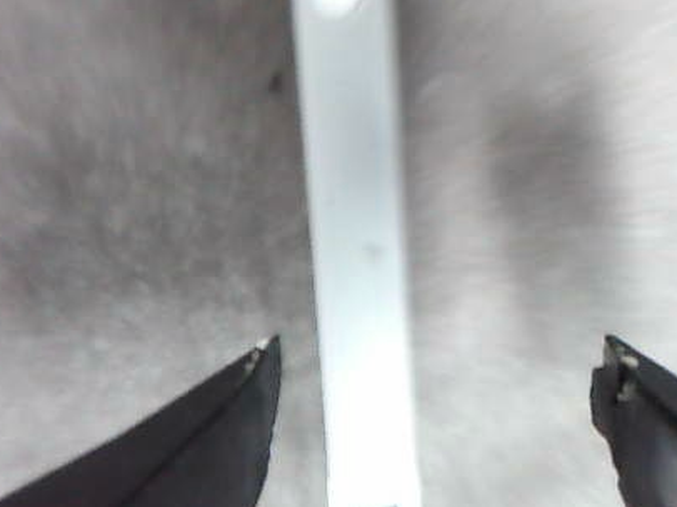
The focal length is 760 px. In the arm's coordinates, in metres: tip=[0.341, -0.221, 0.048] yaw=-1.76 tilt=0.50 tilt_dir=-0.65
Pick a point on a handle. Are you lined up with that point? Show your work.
Handle: at (354, 229)
Where the gripper would land: (411, 350)
Gap right in the image ≈ -0.013 m
Gap up in the image ≈ 0.025 m
Image right, in the arm's axes = (cos(yaw), sin(yaw)) = (cos(-1.76), sin(-1.76)) = (-0.188, -0.982)
Image up, in the arm's axes = (-sin(yaw), cos(yaw)) = (0.982, -0.188)
Move = gap right · image right + gap up · image up = -0.013 · (-0.188, -0.982) + 0.025 · (0.982, -0.188) = (0.027, 0.008) m
Target = tip + move = (0.341, -0.221) + (0.027, 0.008) = (0.368, -0.213) m
Distance to move = √(0.027² + 0.008²) = 0.028 m
Lined up (within 0.02 m)? 0.028 ≥ 0.02, so no
